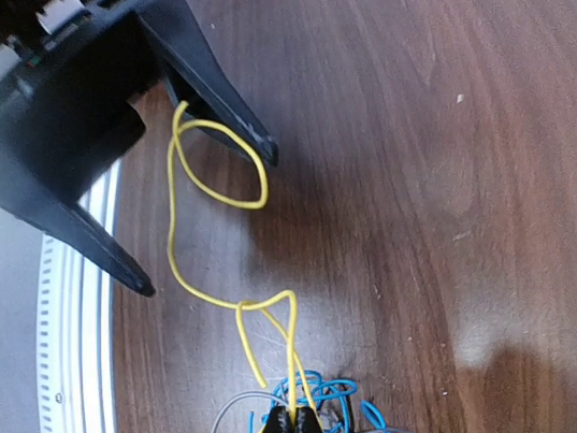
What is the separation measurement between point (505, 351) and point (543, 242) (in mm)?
62

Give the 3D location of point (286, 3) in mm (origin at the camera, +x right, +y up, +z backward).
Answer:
(-2, 193, -292)

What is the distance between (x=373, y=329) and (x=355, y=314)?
0.53 inches

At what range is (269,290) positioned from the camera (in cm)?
22.1

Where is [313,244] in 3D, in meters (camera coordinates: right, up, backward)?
(0.015, -0.017, -0.218)

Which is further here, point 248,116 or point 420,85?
point 420,85

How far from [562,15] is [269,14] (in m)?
0.246

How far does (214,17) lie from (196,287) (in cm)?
26.6

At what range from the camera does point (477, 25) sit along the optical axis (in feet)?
0.695

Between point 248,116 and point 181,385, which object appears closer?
point 248,116

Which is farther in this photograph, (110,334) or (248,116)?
(110,334)

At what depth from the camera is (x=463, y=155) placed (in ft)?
0.637

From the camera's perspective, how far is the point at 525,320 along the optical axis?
0.156 metres

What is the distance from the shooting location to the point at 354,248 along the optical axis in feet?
0.678

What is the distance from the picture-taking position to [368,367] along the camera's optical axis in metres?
0.183

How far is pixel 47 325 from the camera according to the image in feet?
0.998

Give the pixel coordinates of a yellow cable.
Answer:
(170, 233)

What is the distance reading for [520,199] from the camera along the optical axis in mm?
174
